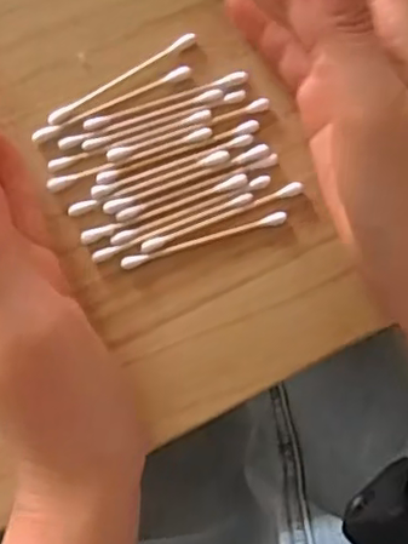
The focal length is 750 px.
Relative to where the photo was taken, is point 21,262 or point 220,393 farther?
point 220,393

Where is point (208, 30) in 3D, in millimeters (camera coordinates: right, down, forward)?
(2, -103, 309)

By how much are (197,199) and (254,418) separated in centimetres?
15.9

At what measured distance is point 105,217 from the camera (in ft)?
1.020

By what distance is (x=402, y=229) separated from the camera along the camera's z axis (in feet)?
0.811

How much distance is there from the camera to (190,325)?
1.047ft

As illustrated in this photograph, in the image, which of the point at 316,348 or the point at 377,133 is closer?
the point at 377,133

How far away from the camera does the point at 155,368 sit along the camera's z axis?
316mm

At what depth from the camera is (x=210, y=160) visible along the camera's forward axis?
1.022 ft

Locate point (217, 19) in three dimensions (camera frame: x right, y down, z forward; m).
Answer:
(0.006, -0.108, 0.309)

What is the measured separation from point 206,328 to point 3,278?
12.0cm

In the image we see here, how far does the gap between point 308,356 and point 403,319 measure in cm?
6.2

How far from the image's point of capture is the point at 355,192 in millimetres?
245

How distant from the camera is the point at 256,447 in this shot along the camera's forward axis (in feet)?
1.370

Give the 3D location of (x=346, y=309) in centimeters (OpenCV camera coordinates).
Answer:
(6.0, 1.5, 32.2)

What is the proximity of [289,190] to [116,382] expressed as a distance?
4.75 inches

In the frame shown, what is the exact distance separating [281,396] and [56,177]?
0.604ft

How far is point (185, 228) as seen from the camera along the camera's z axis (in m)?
0.314

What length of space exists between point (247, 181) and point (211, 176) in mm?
16

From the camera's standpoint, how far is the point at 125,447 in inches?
9.76

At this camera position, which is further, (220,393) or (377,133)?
(220,393)
